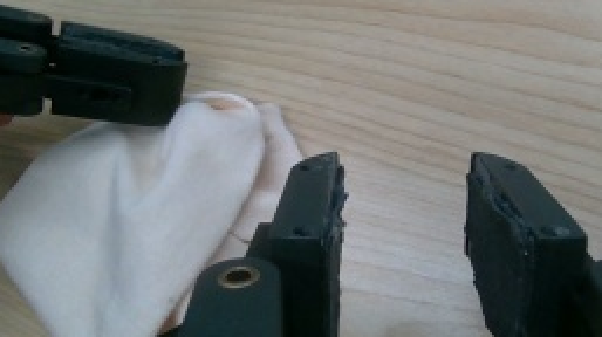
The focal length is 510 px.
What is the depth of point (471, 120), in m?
0.159
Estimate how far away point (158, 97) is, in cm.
16.8
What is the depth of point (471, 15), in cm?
18.3
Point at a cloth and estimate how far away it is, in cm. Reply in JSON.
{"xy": [139, 204], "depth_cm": 15.6}
